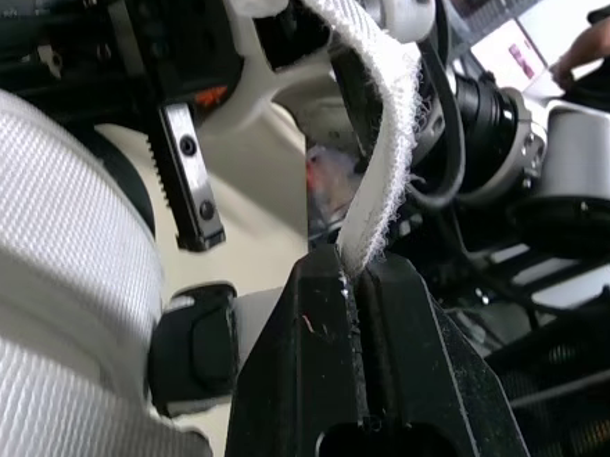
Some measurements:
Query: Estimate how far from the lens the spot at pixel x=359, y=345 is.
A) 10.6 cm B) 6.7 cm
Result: B) 6.7 cm
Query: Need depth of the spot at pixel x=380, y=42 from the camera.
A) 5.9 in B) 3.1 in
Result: B) 3.1 in
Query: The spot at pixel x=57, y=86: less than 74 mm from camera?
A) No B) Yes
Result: A) No
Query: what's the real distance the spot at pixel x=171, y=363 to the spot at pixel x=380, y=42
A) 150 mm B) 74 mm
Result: B) 74 mm
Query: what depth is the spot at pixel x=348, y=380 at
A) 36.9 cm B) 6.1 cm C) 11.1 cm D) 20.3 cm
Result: B) 6.1 cm
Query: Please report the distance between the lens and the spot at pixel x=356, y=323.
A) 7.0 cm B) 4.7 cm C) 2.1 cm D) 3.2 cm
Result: A) 7.0 cm
